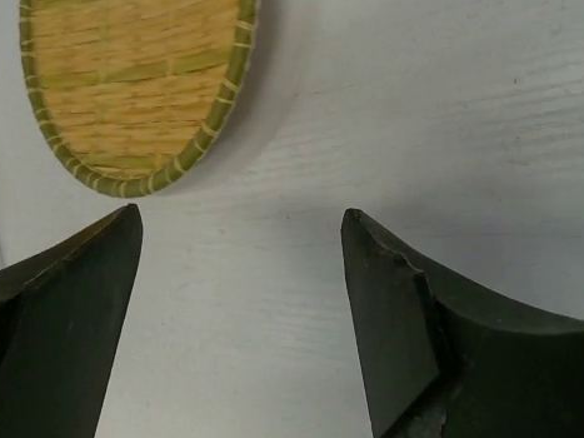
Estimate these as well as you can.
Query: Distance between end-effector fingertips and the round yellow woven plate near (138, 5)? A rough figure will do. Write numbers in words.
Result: fourteen centimetres
